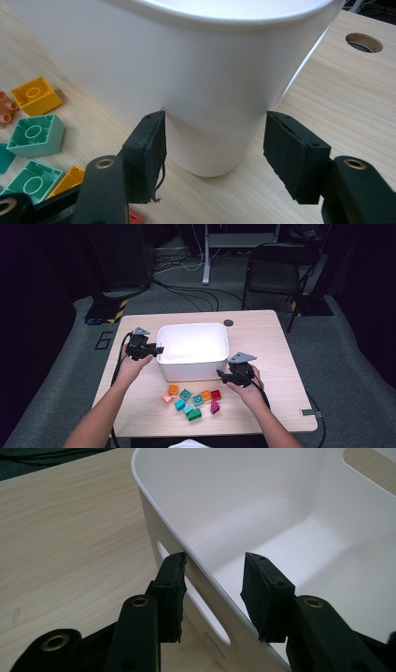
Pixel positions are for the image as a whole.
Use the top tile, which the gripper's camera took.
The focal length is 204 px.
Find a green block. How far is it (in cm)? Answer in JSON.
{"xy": [36, 135], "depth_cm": 17.5}
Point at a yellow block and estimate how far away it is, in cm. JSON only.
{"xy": [36, 95], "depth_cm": 20.2}
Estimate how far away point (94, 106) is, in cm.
22.1
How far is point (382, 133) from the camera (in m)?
0.20
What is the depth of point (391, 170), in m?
0.18
